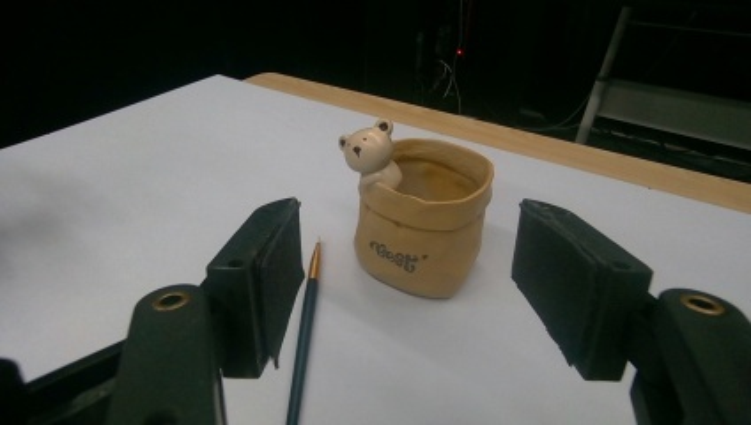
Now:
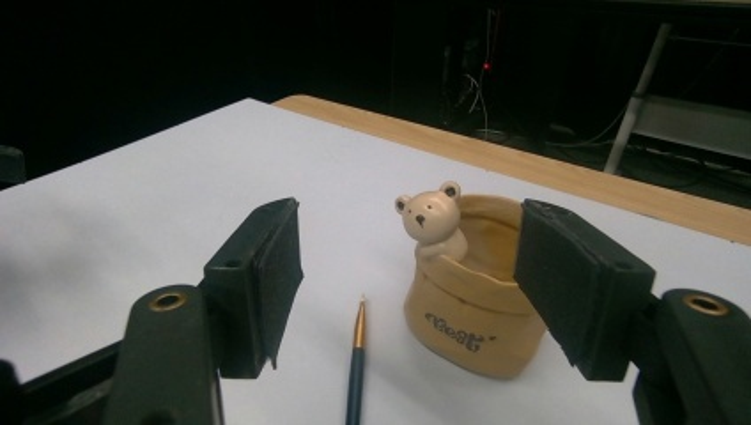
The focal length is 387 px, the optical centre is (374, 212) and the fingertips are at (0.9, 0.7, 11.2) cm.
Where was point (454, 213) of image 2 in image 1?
[386, 144]
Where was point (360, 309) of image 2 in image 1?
[316, 248]
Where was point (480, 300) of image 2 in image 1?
[412, 220]
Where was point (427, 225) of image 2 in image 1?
[363, 155]
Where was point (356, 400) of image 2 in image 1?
[307, 318]
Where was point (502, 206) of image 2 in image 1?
[437, 148]
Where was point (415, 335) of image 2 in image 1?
[362, 266]
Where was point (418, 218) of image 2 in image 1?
[355, 149]
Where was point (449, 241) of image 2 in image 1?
[384, 171]
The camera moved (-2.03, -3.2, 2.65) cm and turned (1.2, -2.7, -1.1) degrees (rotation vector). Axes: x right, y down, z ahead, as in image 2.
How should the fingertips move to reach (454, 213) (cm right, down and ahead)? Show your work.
Same point in image 1: (386, 144)
Lens distortion: small
Without the rotation = (386, 144) rotated by (-1.2, 2.7, 1.1) degrees = (405, 153)
Disparity in y = 153 - 213 = -60 px
Pixels from centre = 153 - 212 = -59 px
Depth = (focal length · move down - pixels from centre · move ahead) / disparity = (387 · (-3.2) - (-59) · 2.65) / (-60) = (-1238.4 - (-156.35)) / (-60) = -1082.05 / (-60) = 18.0 cm
Right of the camera = (x - centre x) · depth / focal length = (454 - 374) · 18.0 / 387 = 3.7 cm
Down from the camera = (y - centre y) · depth / focal length = (213 - 212) · 18.0 / 387 = 0.0 cm
Offset = (right, down, depth) - fingertips = (3.7, 0.0, 18.0) - (0.9, 0.7, 11.2) = (2.8, -0.7, 6.8) cm
Would closing now pinch that exact spot? no
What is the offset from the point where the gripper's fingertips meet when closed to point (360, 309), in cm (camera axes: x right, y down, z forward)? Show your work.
Same point in image 1: (316, 248)
Lens distortion: small
Without the rotation = (316, 248) rotated by (-1.2, 2.7, 1.1) degrees = (334, 255)
Disparity in y = 255 - 309 = -54 px
Pixels from centre = 255 - 212 = 43 px
Depth = (focal length · move down - pixels from centre · move ahead) / disparity = (387 · (-3.2) - 43 · 2.65) / (-54) = (-1238.4 - 113.95) / (-54) = -1352.35 / (-54) = 25.0 cm
Right of the camera = (x - centre x) · depth / focal length = (360 - 374) · 25.0 / 387 = -0.9 cm
Down from the camera = (y - centre y) · depth / focal length = (309 - 212) · 25.0 / 387 = 6.3 cm
Offset = (right, down, depth) - fingertips = (-0.9, 6.3, 25.0) - (0.9, 0.7, 11.2) = (-1.8, 5.6, 13.8) cm
Would closing now pinch that exact spot? no
